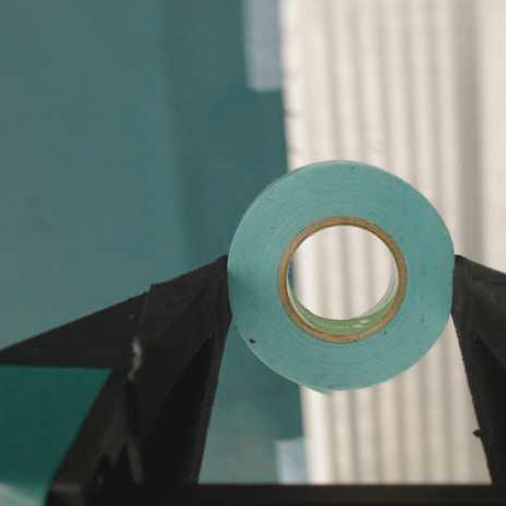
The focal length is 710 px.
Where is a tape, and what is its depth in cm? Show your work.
Pixel: (323, 353)
Endpoints: (341, 161), (341, 389)
Size in pixels = 389 - 161 = 228 px
Actual size ≈ 5.1 cm
Depth = focal length · actual size / size in pixels = 710 · 5.1 / 228 = 15.9 cm
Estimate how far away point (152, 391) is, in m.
0.10
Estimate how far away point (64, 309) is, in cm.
32.4
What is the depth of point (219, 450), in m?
0.35
